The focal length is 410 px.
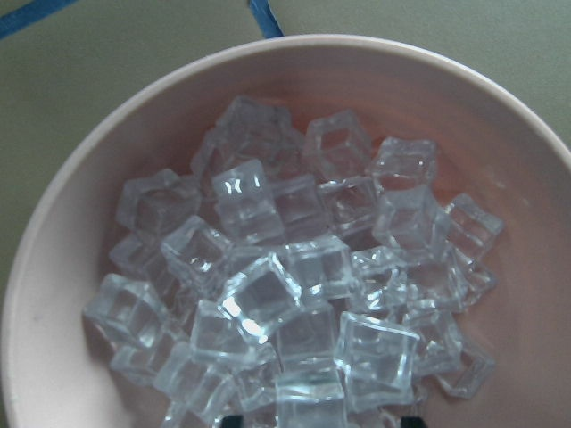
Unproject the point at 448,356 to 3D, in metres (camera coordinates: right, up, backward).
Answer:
(0.067, -0.059, -0.170)

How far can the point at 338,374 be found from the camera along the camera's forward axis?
155mm

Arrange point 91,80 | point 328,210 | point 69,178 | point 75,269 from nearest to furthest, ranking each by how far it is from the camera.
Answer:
point 69,178, point 75,269, point 328,210, point 91,80

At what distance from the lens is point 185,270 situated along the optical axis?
0.164m

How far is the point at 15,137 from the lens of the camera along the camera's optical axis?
8.58 inches

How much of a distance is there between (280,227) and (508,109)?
0.087 meters

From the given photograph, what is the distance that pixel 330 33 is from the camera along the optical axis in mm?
221

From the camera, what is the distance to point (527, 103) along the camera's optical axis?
0.228 metres

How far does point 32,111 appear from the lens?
218 millimetres

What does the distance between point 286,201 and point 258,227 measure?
0.018m

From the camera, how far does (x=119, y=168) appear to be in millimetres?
143

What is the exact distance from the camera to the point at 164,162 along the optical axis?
163mm

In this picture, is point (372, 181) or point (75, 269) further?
point (372, 181)

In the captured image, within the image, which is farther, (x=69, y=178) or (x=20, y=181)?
(x=20, y=181)

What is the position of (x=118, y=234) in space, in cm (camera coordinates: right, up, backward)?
(-6.7, -0.9, -16.4)

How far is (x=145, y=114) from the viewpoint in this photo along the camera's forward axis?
0.420 feet

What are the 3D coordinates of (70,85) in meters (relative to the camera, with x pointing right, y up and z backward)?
(-0.114, 0.067, -0.218)

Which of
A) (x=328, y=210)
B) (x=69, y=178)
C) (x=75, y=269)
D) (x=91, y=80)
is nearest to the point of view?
(x=69, y=178)

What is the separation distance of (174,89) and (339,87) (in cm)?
6.1

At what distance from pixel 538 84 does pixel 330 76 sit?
0.152 metres

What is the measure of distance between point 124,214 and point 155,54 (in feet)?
0.339

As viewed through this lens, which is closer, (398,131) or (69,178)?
(69,178)

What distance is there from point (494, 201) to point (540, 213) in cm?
2.0
